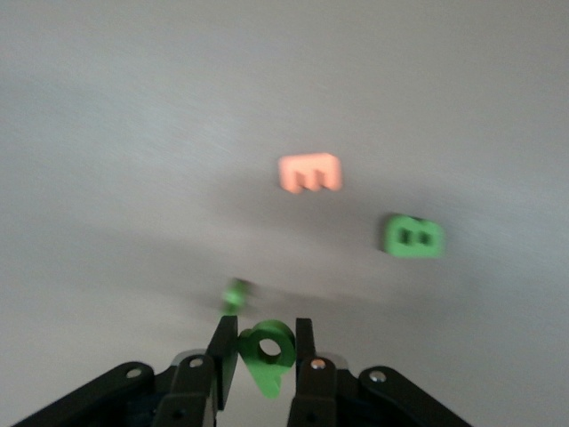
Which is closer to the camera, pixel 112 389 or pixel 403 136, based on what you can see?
pixel 112 389

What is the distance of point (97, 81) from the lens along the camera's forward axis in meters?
0.202

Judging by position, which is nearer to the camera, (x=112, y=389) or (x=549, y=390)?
(x=112, y=389)

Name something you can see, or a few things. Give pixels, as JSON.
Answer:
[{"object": "green letter", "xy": [267, 350]}]

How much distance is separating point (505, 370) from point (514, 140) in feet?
0.499

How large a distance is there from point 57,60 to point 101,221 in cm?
9.7

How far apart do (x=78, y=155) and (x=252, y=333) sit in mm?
152

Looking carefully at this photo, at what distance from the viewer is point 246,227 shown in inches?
8.45

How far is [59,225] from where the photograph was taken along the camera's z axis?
0.212m

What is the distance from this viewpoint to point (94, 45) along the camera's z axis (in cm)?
19.9

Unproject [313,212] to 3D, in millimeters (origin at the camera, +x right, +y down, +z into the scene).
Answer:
(16, -3, 214)

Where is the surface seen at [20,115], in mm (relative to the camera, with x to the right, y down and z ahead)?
(-159, -61, 204)

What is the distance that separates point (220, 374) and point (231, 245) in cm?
9.9

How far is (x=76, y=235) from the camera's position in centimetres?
21.3

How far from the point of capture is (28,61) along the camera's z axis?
0.656 feet

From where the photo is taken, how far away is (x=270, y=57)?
7.94 inches

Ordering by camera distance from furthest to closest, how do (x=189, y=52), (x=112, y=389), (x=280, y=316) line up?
(x=280, y=316)
(x=189, y=52)
(x=112, y=389)

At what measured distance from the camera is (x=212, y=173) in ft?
0.689
